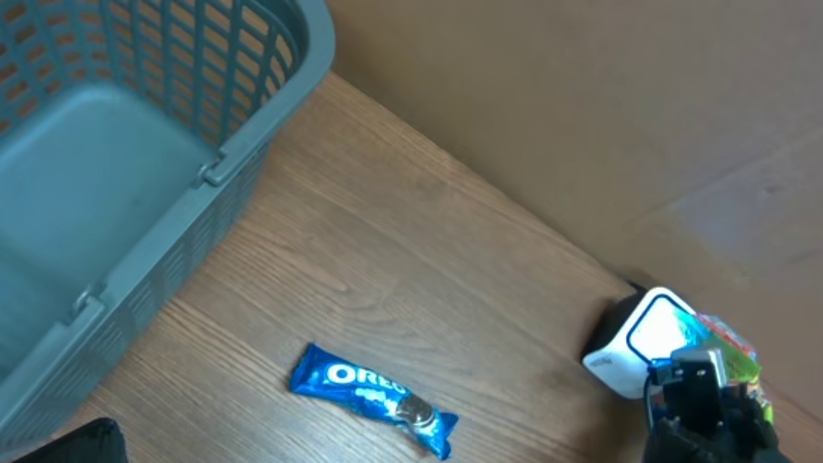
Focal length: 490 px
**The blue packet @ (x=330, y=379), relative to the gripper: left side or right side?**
left

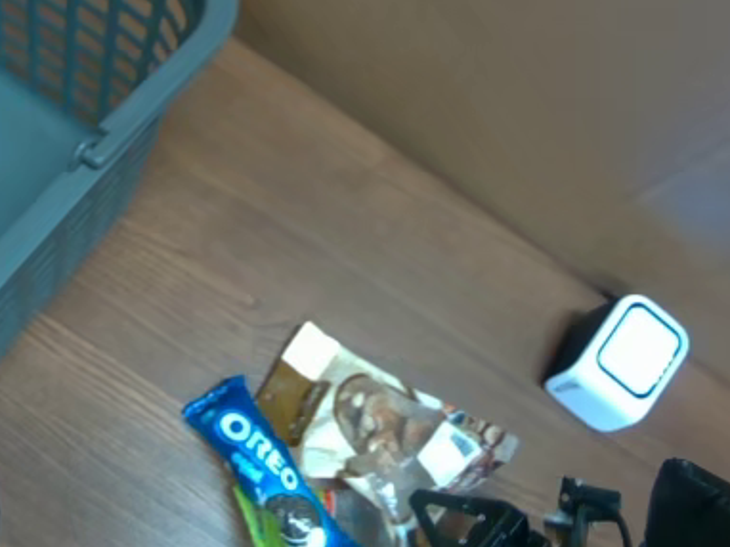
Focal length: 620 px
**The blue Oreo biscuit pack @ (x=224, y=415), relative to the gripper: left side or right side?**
left

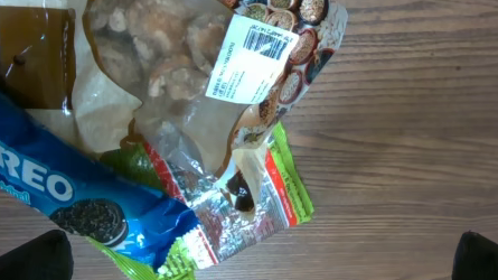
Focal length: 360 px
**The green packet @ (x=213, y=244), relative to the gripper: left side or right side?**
left

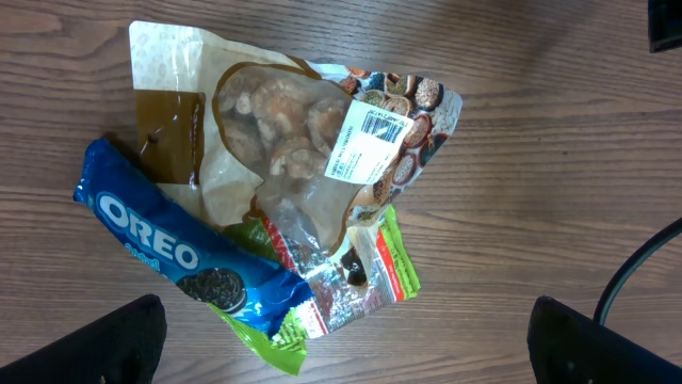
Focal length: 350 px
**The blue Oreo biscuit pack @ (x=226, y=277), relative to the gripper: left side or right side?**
left

